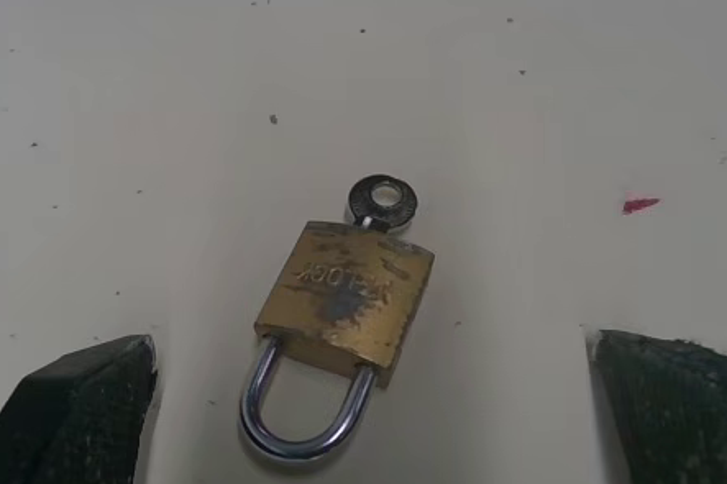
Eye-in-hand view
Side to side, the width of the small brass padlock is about 2.2 cm.
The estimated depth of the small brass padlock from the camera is 10.0 cm.
